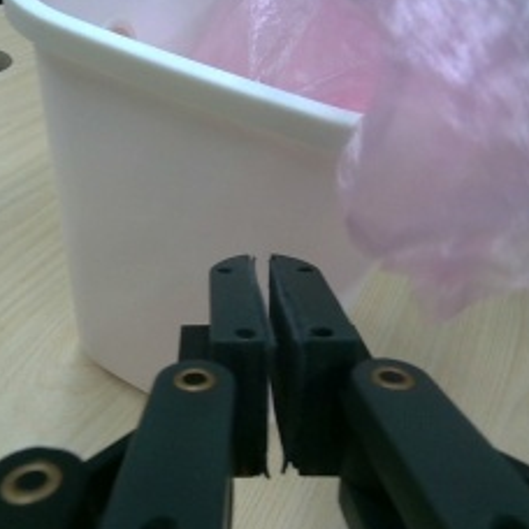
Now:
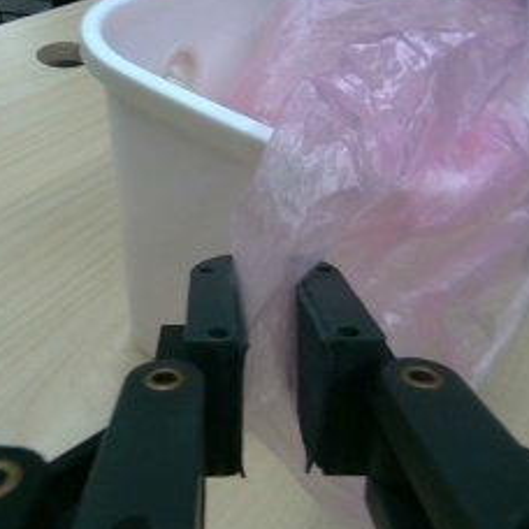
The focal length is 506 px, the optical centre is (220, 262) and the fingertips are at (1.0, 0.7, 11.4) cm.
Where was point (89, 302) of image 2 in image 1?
[29, 317]
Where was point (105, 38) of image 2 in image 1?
out of view
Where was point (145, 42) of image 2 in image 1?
[82, 7]
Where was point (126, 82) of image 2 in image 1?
[66, 36]
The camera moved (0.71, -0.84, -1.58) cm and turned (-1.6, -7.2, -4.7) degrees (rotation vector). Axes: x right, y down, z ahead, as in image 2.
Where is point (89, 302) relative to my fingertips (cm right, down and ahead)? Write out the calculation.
Match in image 1: (29, 317)
Lens distortion: small
Corrected for the turn = (29, 317) rotated by (1.6, 7.2, 4.7) degrees = (96, 288)
Disparity in y = 288 - 302 = -14 px
Pixels from centre = 288 - 262 = 26 px
Depth = (focal length · move down - pixels from centre · move ahead) / disparity = (506 · (-0.84) - 26 · (-1.58)) / (-14) = (-425.04 - (-41.08)) / (-14) = -383.96 / (-14) = 27.4 cm
Right of the camera = (x - centre x) · depth / focal length = (89 - 220) · 27.4 / 506 = -7.1 cm
Down from the camera = (y - centre y) · depth / focal length = (302 - 262) · 27.4 / 506 = 2.2 cm
From the fingertips = (right, down, depth) - fingertips = (-7.1, 2.2, 27.4) - (1.0, 0.7, 11.4) = (-8.1, 1.5, 16.0) cm
Between the fingers? no
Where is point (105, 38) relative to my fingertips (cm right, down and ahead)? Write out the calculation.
Match in image 1: out of view, so can't triangulate
Depth by eye ≈ 15.1 cm
Right of the camera = (x - centre x) · depth / focal length = (105 - 220) · 15.1 / 506 = -3.4 cm
Down from the camera = (y - centre y) · depth / focal length = (38 - 262) · 15.1 / 506 = -6.7 cm
From the fingertips = (right, down, depth) - fingertips = (-3.4, -6.7, 15.1) - (1.0, 0.7, 11.4) = (-4.4, -7.4, 3.7) cm
Between the fingers? no
